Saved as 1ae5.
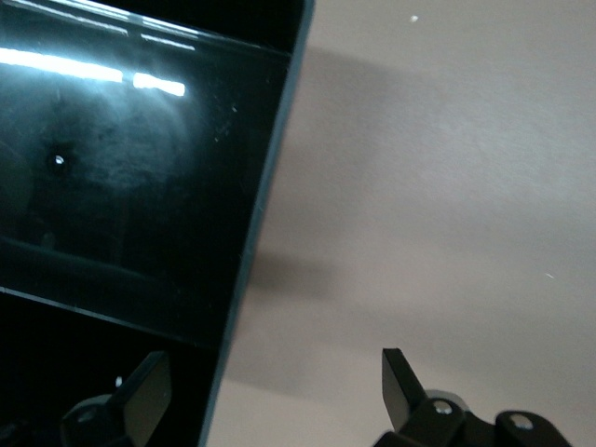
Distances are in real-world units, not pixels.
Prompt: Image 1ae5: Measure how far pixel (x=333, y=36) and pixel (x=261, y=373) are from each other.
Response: Roughly 25.0 centimetres in a straight line.

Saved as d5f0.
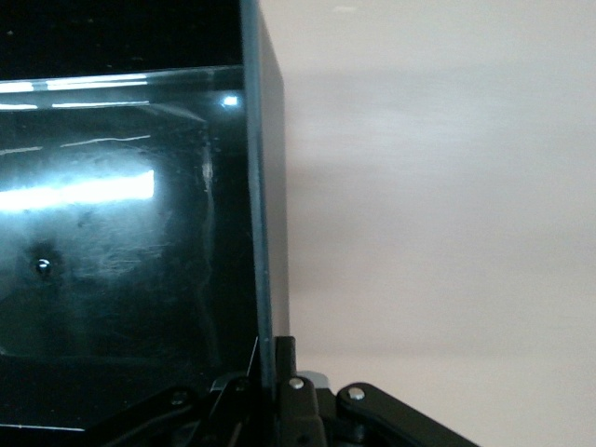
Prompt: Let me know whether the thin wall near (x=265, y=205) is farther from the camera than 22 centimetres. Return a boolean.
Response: false

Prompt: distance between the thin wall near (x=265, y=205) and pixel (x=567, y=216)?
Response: It comes to 32.0 centimetres.

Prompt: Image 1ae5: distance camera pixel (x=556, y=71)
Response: It's roughly 22.5 centimetres from the lens.

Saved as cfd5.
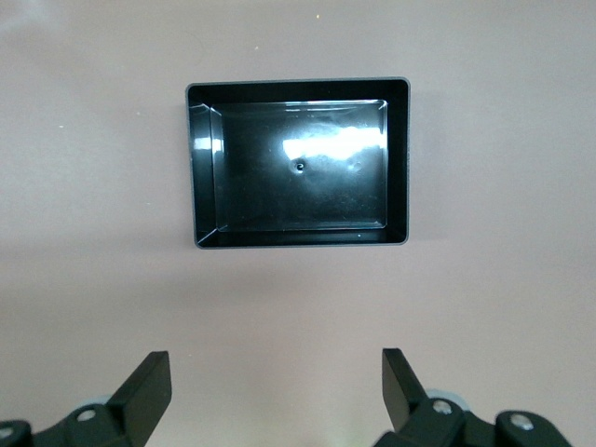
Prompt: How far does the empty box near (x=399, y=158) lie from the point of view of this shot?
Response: Its depth is about 56.4 centimetres.

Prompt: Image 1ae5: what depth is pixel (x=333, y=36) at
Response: The camera is 22.9 centimetres from pixel (x=333, y=36).

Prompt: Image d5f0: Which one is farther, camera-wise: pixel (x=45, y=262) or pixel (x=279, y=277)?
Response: Pixel (x=45, y=262).

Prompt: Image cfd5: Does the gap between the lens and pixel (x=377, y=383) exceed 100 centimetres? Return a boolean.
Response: false

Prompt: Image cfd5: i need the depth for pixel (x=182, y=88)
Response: It's 60.9 centimetres away.

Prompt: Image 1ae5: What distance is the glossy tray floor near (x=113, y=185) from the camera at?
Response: 24.6 centimetres, roughly.

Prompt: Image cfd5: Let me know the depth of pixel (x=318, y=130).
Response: Somewhere near 61.1 centimetres.

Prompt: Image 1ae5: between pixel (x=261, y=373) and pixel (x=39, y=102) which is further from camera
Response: Pixel (x=261, y=373) is the more distant one.

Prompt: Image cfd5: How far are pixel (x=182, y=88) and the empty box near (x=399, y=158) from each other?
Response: Somewhere around 38.1 centimetres.

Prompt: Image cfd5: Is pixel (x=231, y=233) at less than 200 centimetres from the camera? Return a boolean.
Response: true

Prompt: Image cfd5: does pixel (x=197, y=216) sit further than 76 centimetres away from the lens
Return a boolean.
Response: false

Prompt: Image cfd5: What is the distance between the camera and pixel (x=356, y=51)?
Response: Pixel (x=356, y=51) sits about 59.3 centimetres away.

